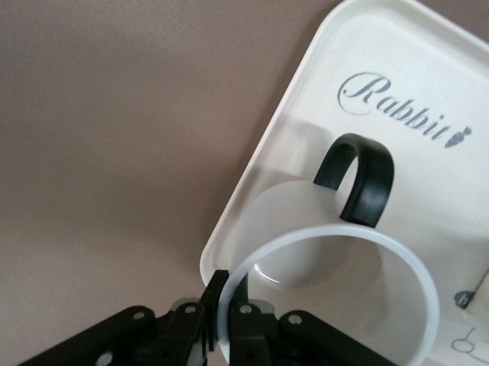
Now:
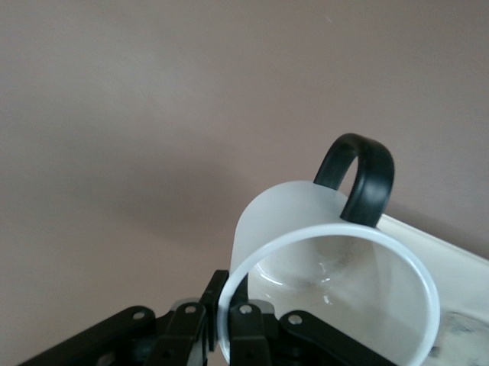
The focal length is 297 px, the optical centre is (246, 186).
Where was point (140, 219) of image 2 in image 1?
out of view
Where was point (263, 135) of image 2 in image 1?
out of view
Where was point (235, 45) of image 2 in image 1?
out of view
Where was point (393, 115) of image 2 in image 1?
out of view
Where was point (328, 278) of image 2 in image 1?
moved
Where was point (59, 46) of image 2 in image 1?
out of view
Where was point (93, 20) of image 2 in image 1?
out of view
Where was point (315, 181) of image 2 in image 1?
moved
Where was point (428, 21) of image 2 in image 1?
out of view
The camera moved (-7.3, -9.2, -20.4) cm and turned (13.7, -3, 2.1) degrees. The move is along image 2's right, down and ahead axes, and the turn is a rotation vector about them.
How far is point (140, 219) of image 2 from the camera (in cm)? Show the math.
In image 1: out of view, so can't triangulate
Estimated depth ≈ 40.8 cm
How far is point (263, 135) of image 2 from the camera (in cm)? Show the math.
In image 1: out of view, so can't triangulate
Estimated depth ≈ 38.5 cm
